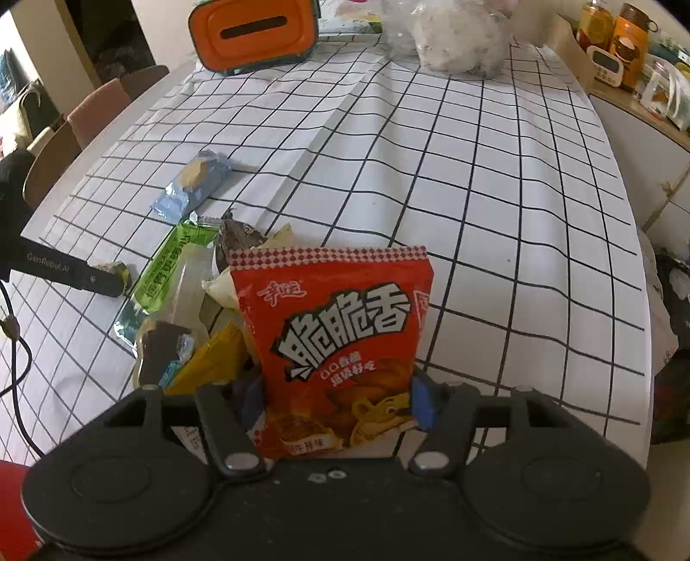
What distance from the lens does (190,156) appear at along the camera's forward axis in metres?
0.310

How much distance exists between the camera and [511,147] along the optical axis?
27.2 centimetres

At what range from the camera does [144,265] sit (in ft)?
0.798

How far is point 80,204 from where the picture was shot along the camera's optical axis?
1.012 feet

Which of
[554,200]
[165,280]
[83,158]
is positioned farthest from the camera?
[83,158]

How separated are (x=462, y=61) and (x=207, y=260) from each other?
0.402 metres

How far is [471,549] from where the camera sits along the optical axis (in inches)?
1.33

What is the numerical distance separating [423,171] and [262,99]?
24.5 cm

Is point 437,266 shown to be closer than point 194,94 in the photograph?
Yes

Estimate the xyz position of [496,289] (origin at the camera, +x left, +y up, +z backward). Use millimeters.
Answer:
(-108, 3, -202)

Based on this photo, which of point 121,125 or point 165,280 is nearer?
point 165,280

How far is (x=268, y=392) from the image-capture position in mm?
125

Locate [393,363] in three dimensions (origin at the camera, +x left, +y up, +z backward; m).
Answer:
(-0.022, -0.028, -0.126)

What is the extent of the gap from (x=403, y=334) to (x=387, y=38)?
462 millimetres

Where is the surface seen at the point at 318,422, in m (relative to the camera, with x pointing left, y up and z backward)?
(0.009, -0.053, -0.126)

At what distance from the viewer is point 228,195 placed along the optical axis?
26.9cm

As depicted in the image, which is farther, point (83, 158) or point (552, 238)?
point (83, 158)

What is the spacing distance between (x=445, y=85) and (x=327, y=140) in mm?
203

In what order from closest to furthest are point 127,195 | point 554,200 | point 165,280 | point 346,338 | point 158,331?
point 346,338 → point 158,331 → point 165,280 → point 554,200 → point 127,195

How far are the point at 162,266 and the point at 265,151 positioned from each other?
0.157m

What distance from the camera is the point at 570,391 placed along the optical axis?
0.162 meters

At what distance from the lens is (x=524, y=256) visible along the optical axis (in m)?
0.211

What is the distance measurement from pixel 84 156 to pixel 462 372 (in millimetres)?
608
